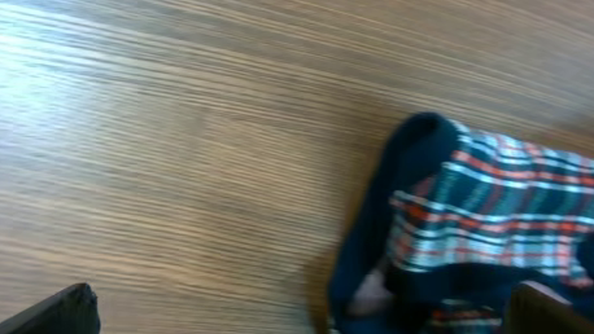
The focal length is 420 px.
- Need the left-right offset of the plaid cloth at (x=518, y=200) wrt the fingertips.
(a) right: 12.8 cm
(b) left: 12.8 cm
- a
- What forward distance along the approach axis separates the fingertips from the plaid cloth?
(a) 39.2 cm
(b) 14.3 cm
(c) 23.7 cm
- b
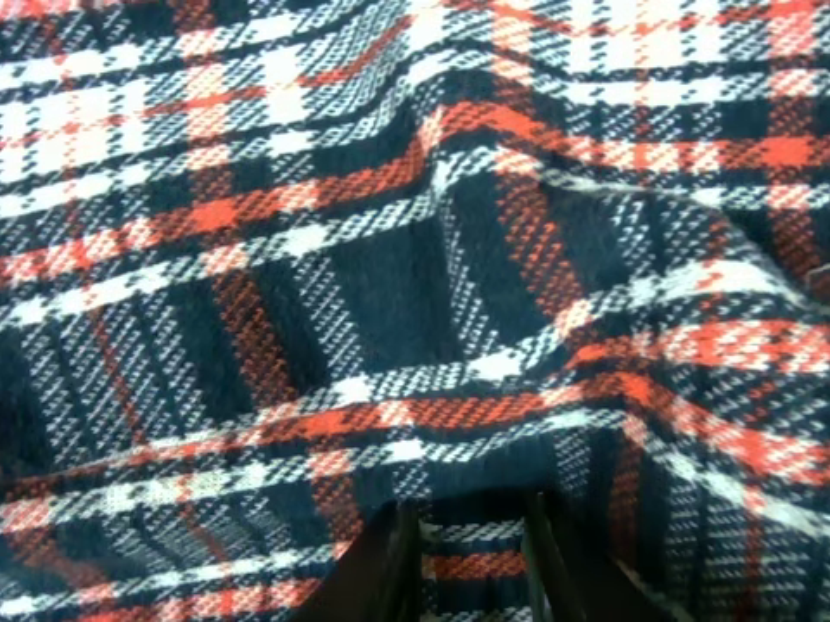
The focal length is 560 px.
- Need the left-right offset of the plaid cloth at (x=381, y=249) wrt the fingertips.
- Left: 1.7 cm.
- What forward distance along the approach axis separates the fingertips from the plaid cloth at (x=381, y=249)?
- 1.4 cm.
